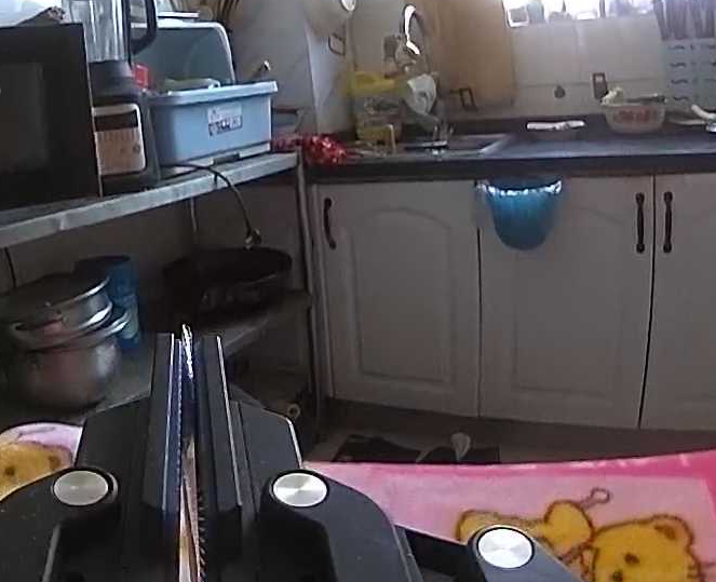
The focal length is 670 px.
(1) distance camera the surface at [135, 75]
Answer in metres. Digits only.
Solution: 1.164
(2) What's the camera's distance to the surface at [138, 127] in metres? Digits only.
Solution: 1.106
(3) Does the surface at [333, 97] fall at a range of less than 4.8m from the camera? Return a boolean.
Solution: True
